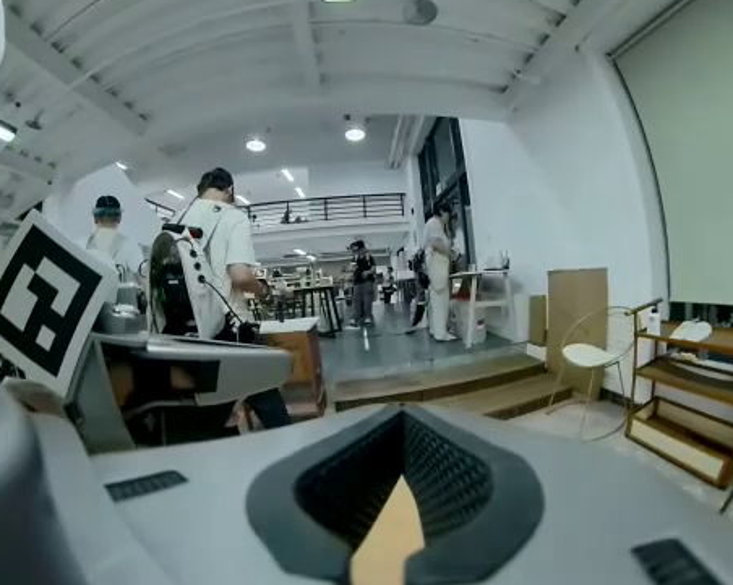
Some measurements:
<question>Please identify which of the spot at [464, 164] and the spot at [531, 235] is nearest the camera.</question>
<answer>The spot at [531, 235].</answer>
<question>Please identify which of the spot at [566, 188] and the spot at [527, 112] is nearest the camera.</question>
<answer>The spot at [566, 188].</answer>
<question>Please identify which of the spot at [248, 115] and the spot at [482, 200] is nearest the camera.</question>
<answer>The spot at [248, 115].</answer>
<question>please estimate depth for the spot at [270, 101]
(Unit: meters)</question>
<answer>~1.79 meters.</answer>
<question>Can you estimate how far the spot at [531, 235] is from the spot at [527, 112]? (Unit: meters)</question>
<answer>~1.23 meters.</answer>
<question>I want to know how far the spot at [270, 101] is from the spot at [482, 200]. (Unit: meters)</question>
<answer>~2.67 meters.</answer>
<question>Can you estimate how far the spot at [248, 115] is from the spot at [566, 188]? (Unit: meters)</question>
<answer>~2.81 meters.</answer>
